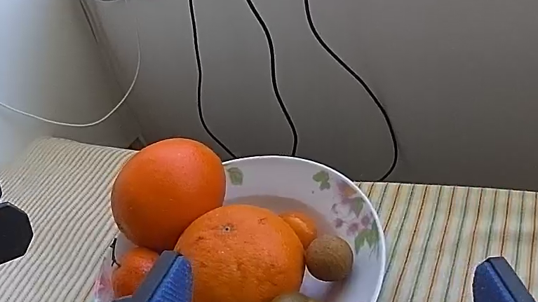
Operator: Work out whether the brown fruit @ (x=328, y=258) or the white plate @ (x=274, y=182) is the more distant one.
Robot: white plate
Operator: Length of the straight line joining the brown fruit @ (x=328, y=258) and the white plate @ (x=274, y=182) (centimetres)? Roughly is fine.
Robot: 9
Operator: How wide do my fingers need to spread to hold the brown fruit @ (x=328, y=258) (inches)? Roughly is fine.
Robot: 1
